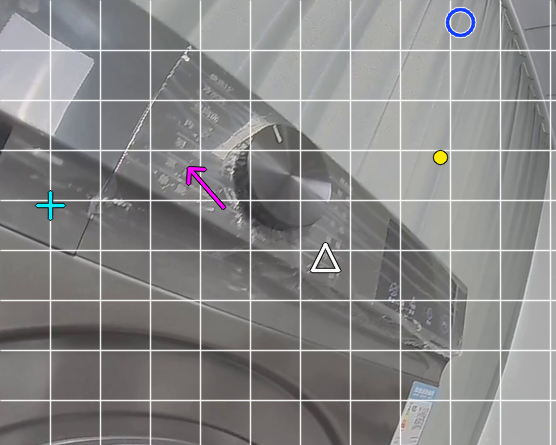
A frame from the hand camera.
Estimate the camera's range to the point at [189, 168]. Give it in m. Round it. Somewhere near 0.17 m.
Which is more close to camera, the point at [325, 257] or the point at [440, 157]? It's the point at [325, 257].
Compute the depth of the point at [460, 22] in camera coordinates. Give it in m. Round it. Somewhere near 1.38 m.
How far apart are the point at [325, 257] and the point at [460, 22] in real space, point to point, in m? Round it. Straight line: 1.71 m.
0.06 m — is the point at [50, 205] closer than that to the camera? no
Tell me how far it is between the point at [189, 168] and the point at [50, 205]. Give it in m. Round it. approx 0.07 m
